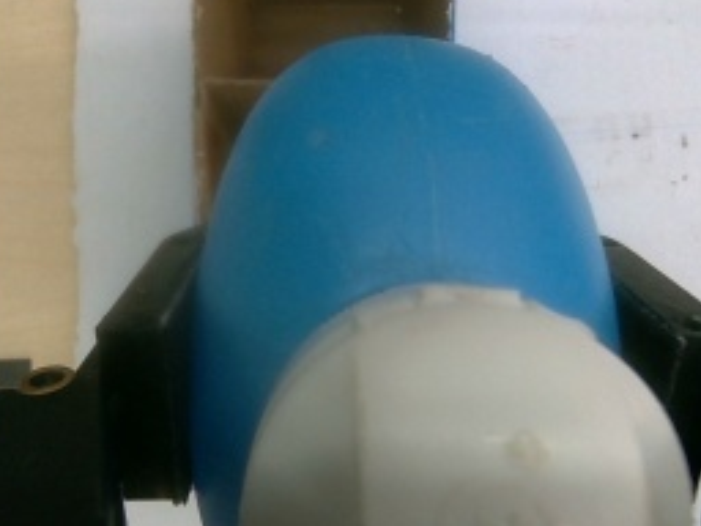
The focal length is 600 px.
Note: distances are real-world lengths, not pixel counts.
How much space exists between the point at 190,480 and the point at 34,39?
426 mm

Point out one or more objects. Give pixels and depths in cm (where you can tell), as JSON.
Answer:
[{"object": "blue bottle", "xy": [392, 206], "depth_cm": 7.2}, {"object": "white cap", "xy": [466, 447]}]

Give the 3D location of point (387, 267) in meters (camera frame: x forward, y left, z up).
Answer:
(0.069, -0.004, 0.000)

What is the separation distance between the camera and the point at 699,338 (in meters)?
0.076

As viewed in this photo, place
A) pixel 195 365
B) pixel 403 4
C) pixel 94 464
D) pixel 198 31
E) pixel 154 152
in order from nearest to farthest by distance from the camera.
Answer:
pixel 94 464, pixel 195 365, pixel 198 31, pixel 403 4, pixel 154 152

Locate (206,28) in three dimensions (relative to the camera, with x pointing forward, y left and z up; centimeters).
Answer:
(23.9, 5.9, 9.6)

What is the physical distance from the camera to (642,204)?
1.280 ft

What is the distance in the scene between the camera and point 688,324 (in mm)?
79

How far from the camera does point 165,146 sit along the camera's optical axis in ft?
1.293

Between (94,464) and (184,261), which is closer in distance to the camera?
(94,464)

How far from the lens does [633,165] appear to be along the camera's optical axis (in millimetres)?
390

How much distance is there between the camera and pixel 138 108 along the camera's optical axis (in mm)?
395

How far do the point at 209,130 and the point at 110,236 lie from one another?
7.80 inches

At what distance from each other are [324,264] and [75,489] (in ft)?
0.115

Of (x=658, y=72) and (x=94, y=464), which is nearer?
(x=94, y=464)

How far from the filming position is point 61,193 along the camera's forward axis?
1.334 feet

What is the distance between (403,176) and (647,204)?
14.45 inches

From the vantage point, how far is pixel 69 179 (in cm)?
40.6
